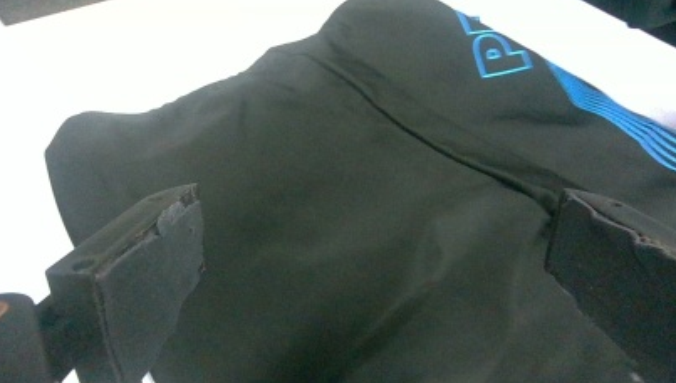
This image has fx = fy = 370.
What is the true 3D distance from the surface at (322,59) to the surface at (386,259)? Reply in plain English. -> About 147 mm, straight-line.
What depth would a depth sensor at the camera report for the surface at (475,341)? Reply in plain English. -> Around 173 mm.
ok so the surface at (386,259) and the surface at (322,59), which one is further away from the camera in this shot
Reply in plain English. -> I think the surface at (322,59).
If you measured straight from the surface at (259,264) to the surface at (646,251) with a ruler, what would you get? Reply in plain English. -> It comes to 150 mm.
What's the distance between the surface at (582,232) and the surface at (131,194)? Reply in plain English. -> Approximately 190 mm.
